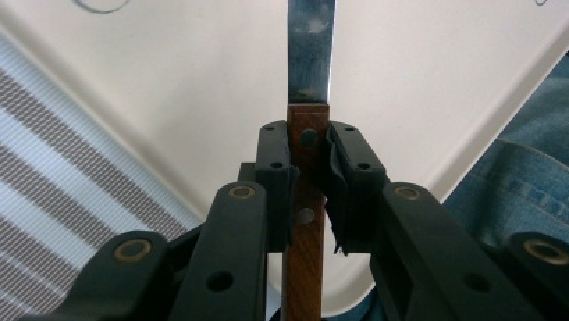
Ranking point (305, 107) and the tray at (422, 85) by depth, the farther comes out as the tray at (422, 85).
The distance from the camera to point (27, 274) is 5.3 inches.
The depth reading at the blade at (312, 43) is 3.6 inches.
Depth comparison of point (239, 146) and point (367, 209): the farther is point (239, 146).
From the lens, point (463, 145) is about 8.2 inches away.
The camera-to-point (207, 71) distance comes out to 6.0 inches.
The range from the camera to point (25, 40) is 4.9 inches.
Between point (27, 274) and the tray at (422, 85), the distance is 9.3 inches.
